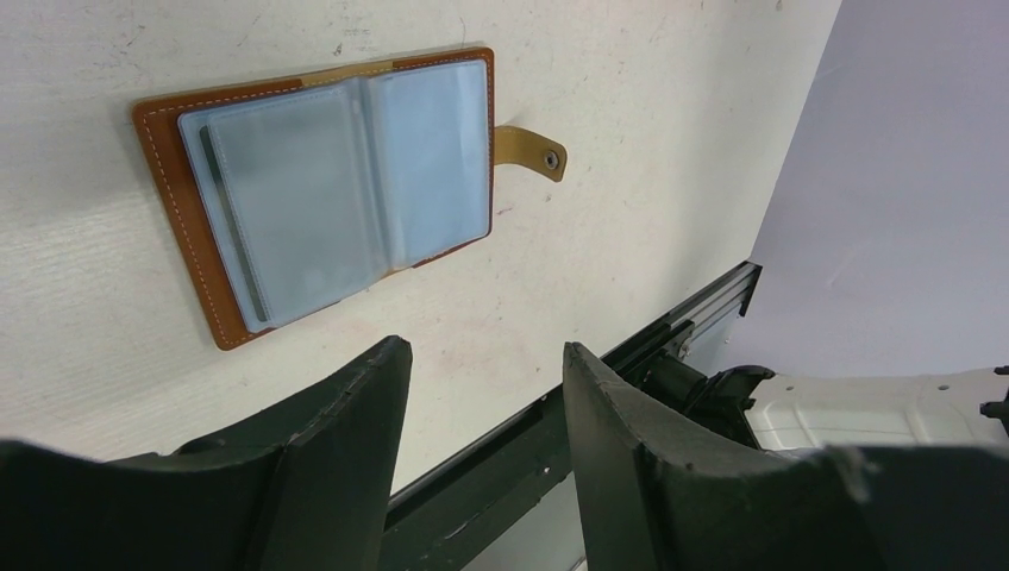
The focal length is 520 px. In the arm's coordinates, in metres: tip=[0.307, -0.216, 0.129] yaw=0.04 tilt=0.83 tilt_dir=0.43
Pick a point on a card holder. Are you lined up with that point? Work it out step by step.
Card holder: pixel (324, 167)
Spot straight below the gripper: (302, 226)
Error right in the image ~ 0.014 m
Error up in the image ~ 0.022 m
Image right, in the arm's axes = (cos(yaw), sin(yaw)) = (cos(0.04), sin(0.04)) = (0.999, 0.040)
Image up, in the arm's axes = (-sin(yaw), cos(yaw)) = (-0.040, 0.999)
Move = error right * image right + error up * image up = 0.014 * (0.999, 0.040) + 0.022 * (-0.040, 0.999) = (0.013, 0.023) m
Goal = tip + move = (0.307, -0.216) + (0.013, 0.023) = (0.320, -0.193) m
Distance to move = sqrt(0.013**2 + 0.023**2) = 0.026 m
Lined up (within 0.02 m)? 0.026 >= 0.02, so no
